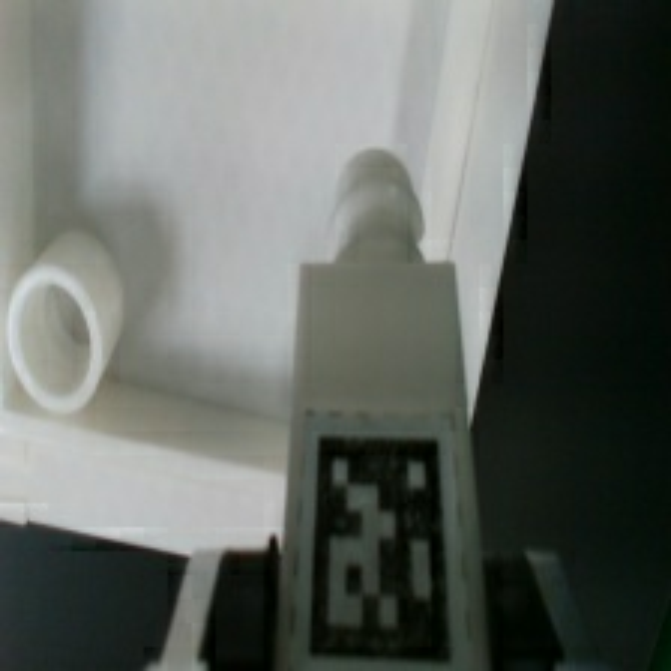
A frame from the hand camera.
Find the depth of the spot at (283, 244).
~19.7 cm.
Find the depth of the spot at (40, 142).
~18.0 cm.
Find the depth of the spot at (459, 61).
~16.4 cm.
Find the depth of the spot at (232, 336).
~20.4 cm.
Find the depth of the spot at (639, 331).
~22.1 cm.
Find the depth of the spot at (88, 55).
~17.6 cm.
